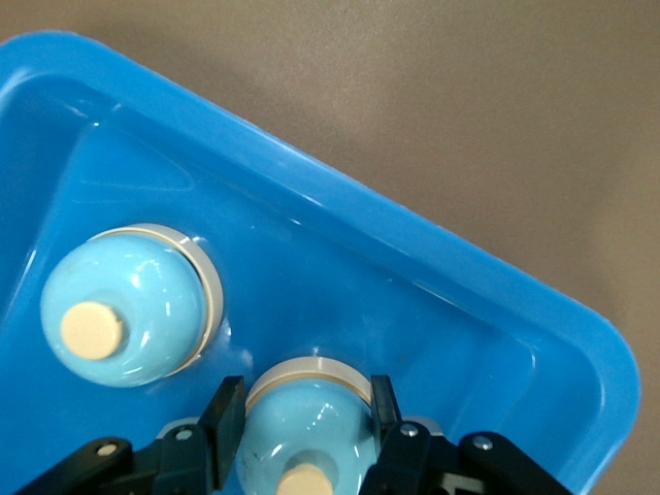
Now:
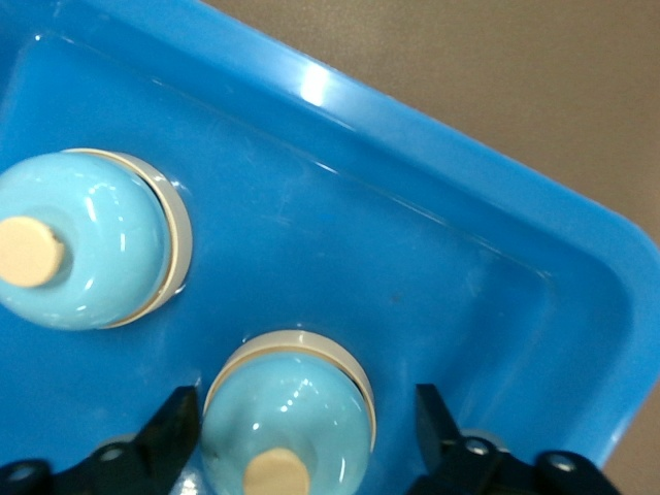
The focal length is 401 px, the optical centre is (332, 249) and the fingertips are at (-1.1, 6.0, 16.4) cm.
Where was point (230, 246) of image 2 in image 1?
[258, 300]
